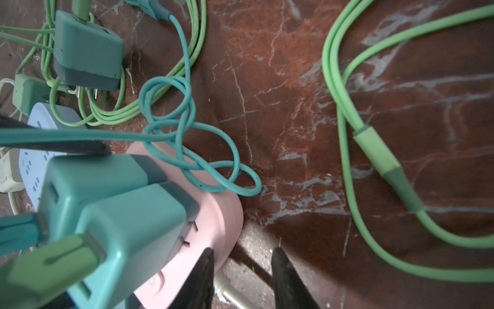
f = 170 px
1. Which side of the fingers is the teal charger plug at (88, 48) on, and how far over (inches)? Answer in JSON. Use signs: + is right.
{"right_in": -4.7}
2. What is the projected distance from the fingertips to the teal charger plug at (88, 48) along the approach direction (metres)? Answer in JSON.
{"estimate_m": 0.100}
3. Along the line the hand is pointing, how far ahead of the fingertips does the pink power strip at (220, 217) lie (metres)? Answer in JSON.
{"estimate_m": 0.009}
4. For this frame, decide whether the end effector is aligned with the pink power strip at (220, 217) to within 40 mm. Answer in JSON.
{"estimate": true}
